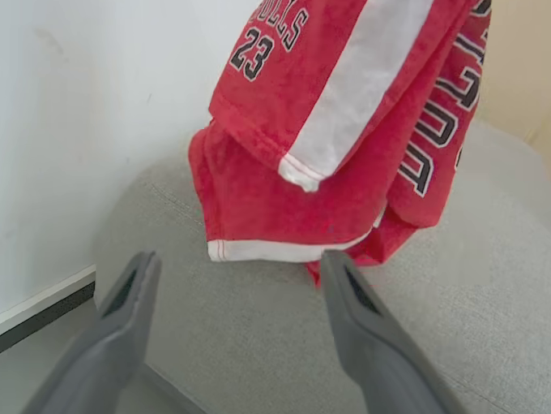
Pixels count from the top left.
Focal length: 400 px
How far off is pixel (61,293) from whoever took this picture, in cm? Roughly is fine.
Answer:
57 cm
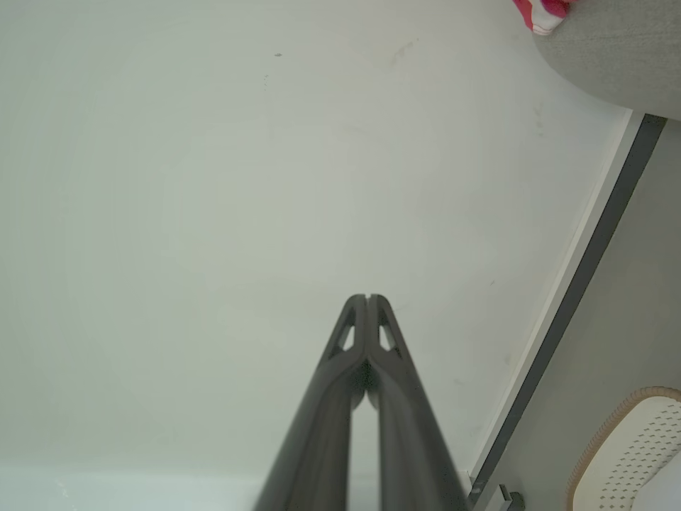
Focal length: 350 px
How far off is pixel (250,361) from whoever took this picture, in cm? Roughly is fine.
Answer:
74 cm
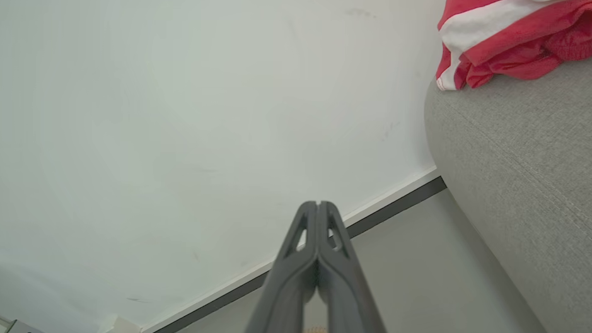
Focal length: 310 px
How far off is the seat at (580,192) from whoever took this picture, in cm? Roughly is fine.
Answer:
19 cm
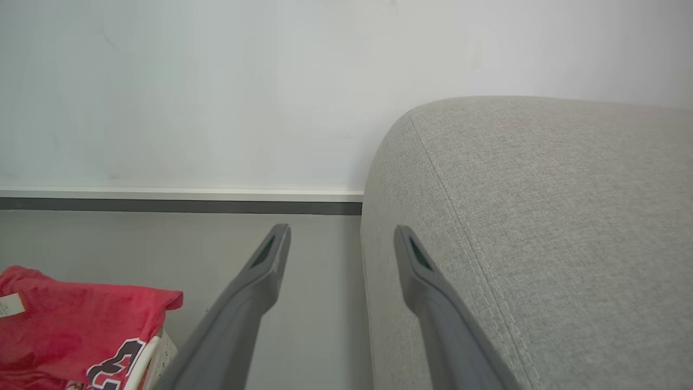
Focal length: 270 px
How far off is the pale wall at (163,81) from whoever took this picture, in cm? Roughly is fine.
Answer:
43 cm
